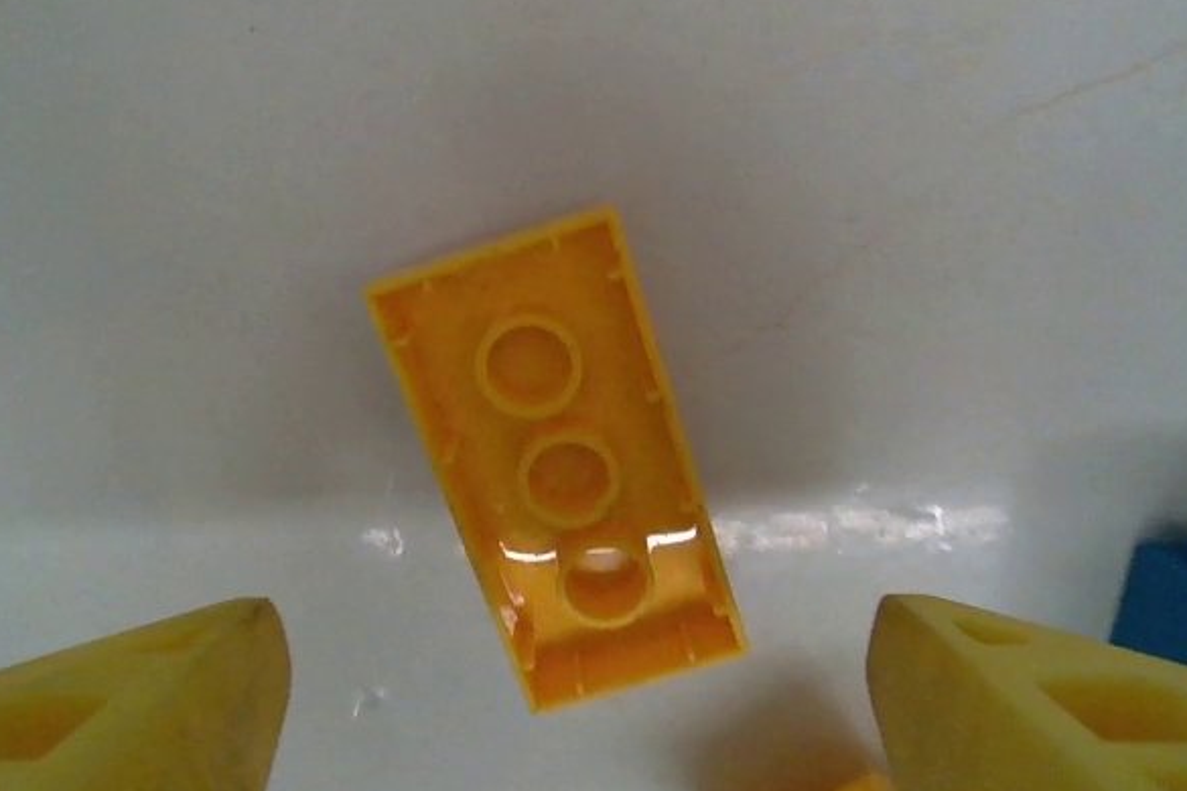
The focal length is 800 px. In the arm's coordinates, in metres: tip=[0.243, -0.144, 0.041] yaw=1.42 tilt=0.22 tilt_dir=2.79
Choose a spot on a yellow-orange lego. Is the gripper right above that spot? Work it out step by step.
Yellow-orange lego: at (518, 341)
Where the gripper would land: (570, 572)
Gap right in the image ≈ -0.006 m
Gap up in the image ≈ 0.032 m
Image right, in the arm's axes = (cos(yaw), sin(yaw)) = (cos(1.42), sin(1.42)) = (0.150, 0.989)
Image up, in the arm's axes = (-sin(yaw), cos(yaw)) = (-0.989, 0.150)
Move = gap right × image right + gap up × image up = -0.006 × (0.150, 0.989) + 0.032 × (-0.989, 0.150) = (-0.033, -0.001) m
New position = tip + move = (0.243, -0.144) + (-0.033, -0.001) = (0.210, -0.145) m
Distance to move = √((-0.033)² + (-0.001)²) = 0.033 m
Lined up (within 0.02 m)? 0.033 ≥ 0.02, so no
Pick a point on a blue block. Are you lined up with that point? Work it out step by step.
Blue block: at (1163, 617)
Where the gripper would land: (570, 572)
Gap right in the image ≈ 0.084 m
Gap up in the image ≈ -0.009 m
Image right, in the arm's axes = (cos(yaw), sin(yaw)) = (cos(1.42), sin(1.42)) = (0.150, 0.989)
Image up, in the arm's axes = (-sin(yaw), cos(yaw)) = (-0.989, 0.150)
Move = gap right × image right + gap up × image up = 0.084 × (0.150, 0.989) + (-0.009) × (-0.989, 0.150) = (0.022, 0.082) m
New position = tip + move = (0.243, -0.144) + (0.022, 0.082) = (0.265, -0.062) m
Distance to move = √(0.022² + 0.082²) = 0.085 m
Lined up (within 0.02 m)? 0.085 ≥ 0.02, so no
